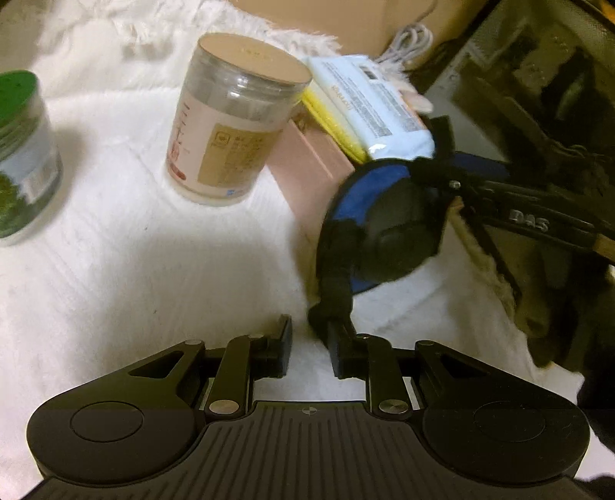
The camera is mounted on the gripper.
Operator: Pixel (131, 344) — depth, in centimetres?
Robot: Approx. 13.1 cm.
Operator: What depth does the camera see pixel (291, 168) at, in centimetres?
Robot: Approx. 22.0 cm.
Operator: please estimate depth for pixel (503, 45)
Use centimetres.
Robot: Approx. 29.0 cm.
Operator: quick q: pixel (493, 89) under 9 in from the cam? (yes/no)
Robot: No.
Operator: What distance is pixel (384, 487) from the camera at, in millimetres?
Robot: Approx. 37 mm.
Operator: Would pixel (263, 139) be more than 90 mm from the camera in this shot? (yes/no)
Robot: Yes.
